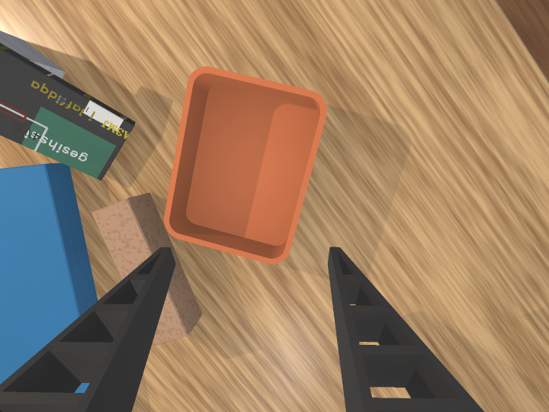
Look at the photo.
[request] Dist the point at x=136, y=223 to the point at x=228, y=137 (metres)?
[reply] 0.078 metres
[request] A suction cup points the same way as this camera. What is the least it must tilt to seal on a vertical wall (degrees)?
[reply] 78 deg
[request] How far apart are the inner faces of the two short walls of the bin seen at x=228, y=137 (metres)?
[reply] 0.094 metres
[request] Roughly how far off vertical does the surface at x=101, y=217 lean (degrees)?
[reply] 90 deg
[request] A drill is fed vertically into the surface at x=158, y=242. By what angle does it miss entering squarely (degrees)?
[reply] 90 deg
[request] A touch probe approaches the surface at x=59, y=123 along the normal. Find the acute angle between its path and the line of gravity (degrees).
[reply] 32 deg
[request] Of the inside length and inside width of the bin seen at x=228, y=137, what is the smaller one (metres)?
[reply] 0.072 metres
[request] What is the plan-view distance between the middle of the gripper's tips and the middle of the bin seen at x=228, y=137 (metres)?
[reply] 0.039 metres
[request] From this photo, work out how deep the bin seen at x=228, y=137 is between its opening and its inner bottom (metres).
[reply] 0.025 metres
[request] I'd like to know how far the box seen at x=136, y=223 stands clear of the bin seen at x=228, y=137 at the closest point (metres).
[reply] 0.016 metres
